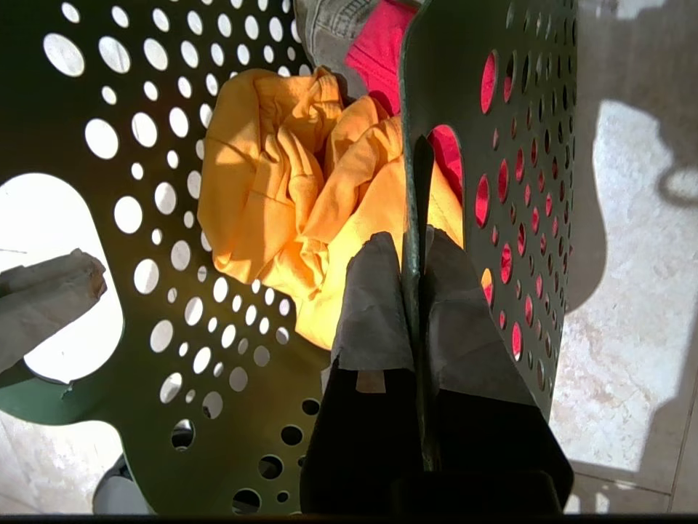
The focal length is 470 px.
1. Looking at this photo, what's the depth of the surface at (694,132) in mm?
about 402 millimetres
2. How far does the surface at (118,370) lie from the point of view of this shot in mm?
about 226 millimetres
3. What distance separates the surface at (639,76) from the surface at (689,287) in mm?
about 215 millimetres
